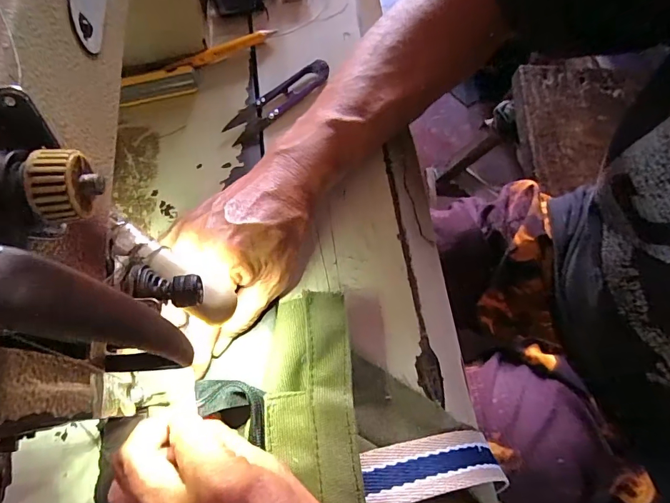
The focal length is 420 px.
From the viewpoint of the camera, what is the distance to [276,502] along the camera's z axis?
0.583ft

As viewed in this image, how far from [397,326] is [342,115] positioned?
5.72 inches

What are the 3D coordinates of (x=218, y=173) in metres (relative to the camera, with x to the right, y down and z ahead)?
(-0.091, -0.061, 0.312)

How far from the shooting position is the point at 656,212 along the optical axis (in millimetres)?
301

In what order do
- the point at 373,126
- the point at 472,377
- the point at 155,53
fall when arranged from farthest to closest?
the point at 472,377 → the point at 155,53 → the point at 373,126

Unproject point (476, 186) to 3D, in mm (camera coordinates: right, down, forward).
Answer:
(323, -151, 1010)

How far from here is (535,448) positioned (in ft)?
1.226

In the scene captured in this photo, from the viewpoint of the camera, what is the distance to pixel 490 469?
26.0 cm

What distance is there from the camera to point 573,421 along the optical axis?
387mm

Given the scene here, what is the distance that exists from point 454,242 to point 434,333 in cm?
18.4

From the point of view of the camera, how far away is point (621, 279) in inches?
12.30

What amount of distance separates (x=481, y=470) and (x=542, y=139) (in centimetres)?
59.9

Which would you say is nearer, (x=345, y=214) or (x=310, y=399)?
(x=310, y=399)

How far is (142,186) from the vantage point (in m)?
0.303

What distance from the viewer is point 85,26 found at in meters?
0.124

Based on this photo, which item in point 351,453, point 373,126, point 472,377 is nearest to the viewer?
point 351,453

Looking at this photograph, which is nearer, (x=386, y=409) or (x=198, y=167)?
(x=386, y=409)

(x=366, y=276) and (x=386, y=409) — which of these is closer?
(x=386, y=409)

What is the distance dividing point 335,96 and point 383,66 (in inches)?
1.52

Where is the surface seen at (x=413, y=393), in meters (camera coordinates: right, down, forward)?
(0.047, 0.088, 0.270)

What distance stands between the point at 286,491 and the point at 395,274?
0.514 feet

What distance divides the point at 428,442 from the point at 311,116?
221 millimetres

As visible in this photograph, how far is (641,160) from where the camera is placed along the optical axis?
299 mm
